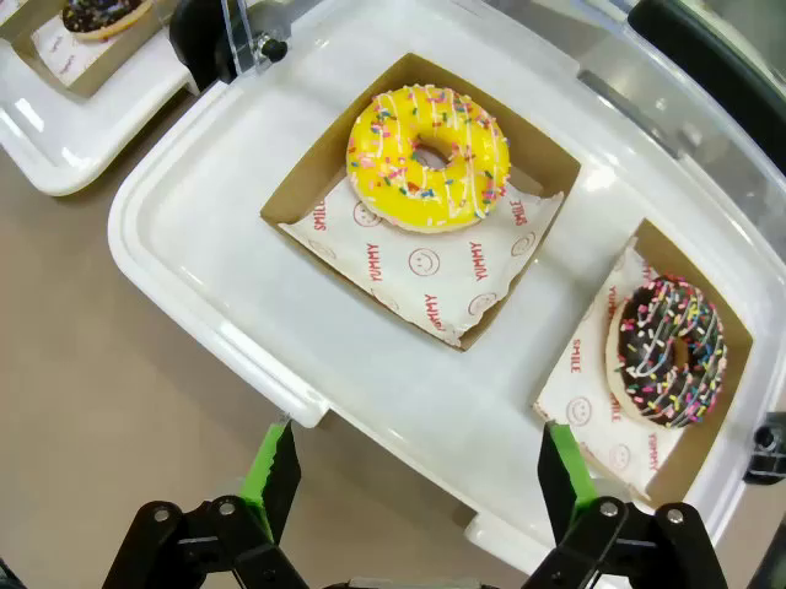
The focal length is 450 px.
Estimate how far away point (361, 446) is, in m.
0.24
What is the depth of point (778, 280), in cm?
27.8
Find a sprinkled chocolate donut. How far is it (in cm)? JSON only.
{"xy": [667, 322], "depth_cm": 22.6}
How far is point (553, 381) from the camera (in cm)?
24.8
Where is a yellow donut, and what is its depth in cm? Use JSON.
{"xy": [419, 196], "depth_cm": 23.2}
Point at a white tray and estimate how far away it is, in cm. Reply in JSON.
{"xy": [317, 349], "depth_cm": 23.9}
